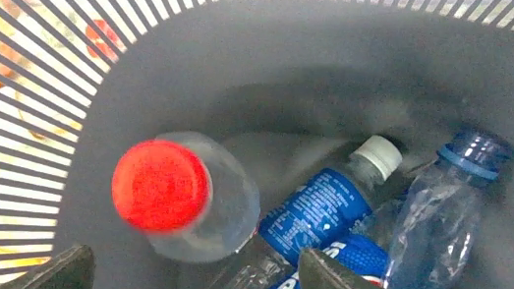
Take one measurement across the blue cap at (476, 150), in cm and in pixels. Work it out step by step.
Physical span ≈ 2.2 cm
Edge pixels: (466, 170), (487, 132)
Span in pixels = sqrt((487 - 466)^2 + (170 - 132)^2) = 43 px
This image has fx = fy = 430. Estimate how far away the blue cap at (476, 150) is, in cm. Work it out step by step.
Distance = focal length * physical span / span in pixels = 430 * 2.2 / 43 = 22.0 cm
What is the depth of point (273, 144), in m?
0.347
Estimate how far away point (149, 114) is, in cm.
22.0
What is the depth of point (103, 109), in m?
0.189
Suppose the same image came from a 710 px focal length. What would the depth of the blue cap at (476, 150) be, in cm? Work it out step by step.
Distance = focal length * physical span / span in pixels = 710 * 2.2 / 43 = 36.3 cm
